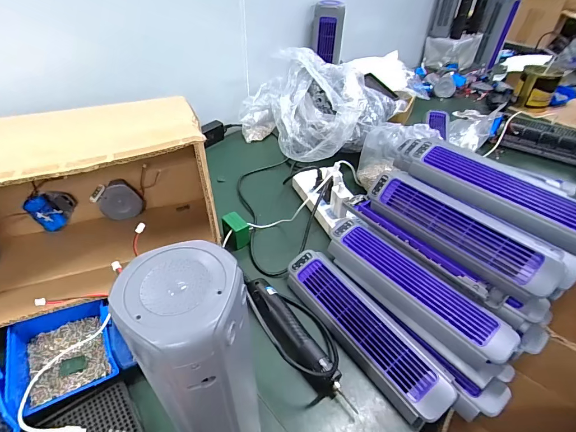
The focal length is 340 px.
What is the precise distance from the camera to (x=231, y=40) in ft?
3.02

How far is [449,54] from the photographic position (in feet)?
4.76

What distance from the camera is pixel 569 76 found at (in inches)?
53.97

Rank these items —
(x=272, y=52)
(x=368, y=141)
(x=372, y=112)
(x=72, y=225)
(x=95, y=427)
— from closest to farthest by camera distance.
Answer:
(x=95, y=427) → (x=72, y=225) → (x=368, y=141) → (x=372, y=112) → (x=272, y=52)

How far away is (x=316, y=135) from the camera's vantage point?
0.84 m

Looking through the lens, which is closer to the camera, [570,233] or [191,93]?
[570,233]

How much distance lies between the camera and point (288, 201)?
81.4 cm

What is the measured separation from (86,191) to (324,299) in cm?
51.3

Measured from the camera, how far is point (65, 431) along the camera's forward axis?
40.4cm

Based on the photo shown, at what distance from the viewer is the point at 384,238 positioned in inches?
22.77

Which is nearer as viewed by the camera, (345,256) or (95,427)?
(95,427)

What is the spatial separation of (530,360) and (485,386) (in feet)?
2.58

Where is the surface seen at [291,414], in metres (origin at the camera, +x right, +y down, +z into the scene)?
(0.004, 0.260, 0.444)

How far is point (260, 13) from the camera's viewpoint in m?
1.89

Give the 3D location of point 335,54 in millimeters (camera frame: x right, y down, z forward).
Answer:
(147, -498, 1043)

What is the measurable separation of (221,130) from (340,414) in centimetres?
76.5

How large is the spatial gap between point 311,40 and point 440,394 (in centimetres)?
99.4

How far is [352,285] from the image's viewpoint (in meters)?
0.55

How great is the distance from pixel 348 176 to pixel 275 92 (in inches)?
12.31

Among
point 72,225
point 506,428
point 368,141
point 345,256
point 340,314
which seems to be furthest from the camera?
point 506,428

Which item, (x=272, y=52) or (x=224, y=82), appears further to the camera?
(x=272, y=52)

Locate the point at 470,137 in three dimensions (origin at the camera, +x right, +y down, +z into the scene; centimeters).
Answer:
(54.5, -23.3, 101.1)

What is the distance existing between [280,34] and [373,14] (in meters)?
0.53
